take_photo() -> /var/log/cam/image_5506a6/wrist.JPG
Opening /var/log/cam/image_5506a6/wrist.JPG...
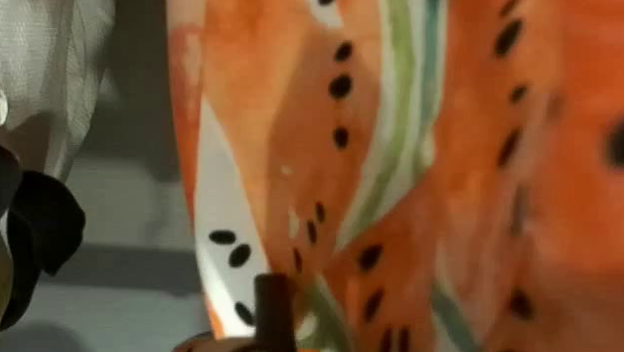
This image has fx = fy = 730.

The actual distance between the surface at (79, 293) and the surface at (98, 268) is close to 2.3 centimetres.
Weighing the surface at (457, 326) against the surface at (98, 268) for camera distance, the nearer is the surface at (457, 326).
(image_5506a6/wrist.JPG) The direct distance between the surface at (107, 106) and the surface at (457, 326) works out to 38.8 centimetres.
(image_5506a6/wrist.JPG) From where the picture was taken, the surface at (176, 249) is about 48.8 centimetres away.
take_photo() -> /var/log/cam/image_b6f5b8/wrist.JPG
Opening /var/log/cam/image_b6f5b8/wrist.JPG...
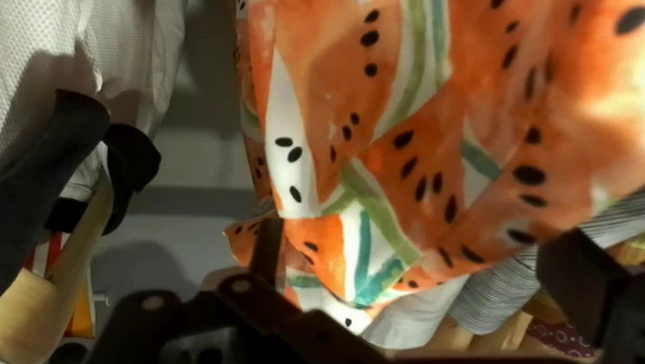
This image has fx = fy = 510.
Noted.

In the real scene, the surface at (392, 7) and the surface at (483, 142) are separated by 4.4 centimetres, point to point.
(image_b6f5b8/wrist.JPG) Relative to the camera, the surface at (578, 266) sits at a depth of 13.5 centimetres.
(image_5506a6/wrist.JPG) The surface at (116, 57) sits 45.3 centimetres from the camera.
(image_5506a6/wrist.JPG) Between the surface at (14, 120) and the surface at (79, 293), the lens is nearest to the surface at (14, 120).
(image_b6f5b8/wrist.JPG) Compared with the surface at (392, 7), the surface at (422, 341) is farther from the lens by 10.5 centimetres.
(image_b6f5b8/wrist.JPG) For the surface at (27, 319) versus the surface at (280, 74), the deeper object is the surface at (27, 319).
